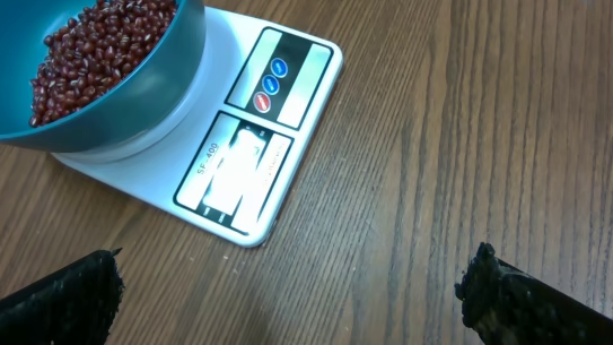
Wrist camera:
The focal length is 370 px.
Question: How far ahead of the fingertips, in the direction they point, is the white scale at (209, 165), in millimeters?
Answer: 135 millimeters

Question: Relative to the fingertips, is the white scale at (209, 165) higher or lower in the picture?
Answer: higher

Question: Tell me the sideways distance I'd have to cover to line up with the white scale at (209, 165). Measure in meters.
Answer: 0.058 meters to the left

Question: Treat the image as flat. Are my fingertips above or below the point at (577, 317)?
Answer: above

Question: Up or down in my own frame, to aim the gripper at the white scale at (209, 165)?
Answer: down

